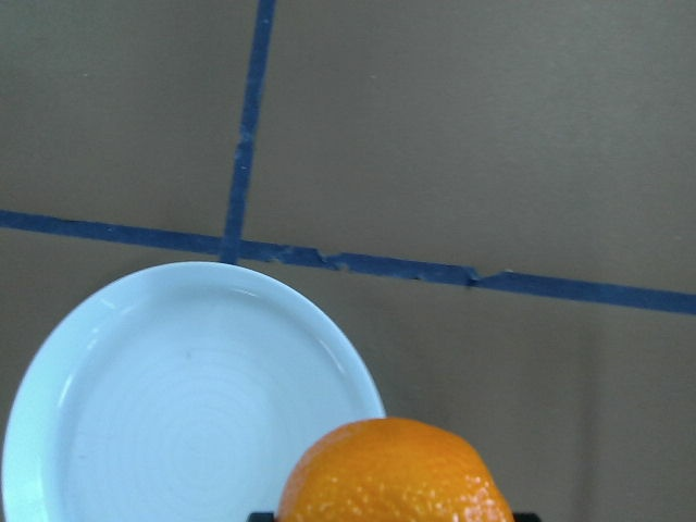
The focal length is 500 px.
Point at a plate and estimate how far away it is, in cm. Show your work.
Pixel: (172, 401)
Endpoints: (19, 392), (376, 392)
Span in the image = 376 − 19 = 357 px
Actual span ≈ 18.0 cm
Distance = focal length × actual span / span in the image = 500 × 18.0 / 357 = 25.2 cm
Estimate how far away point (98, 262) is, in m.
0.275
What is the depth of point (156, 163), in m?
0.280
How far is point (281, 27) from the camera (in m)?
0.284
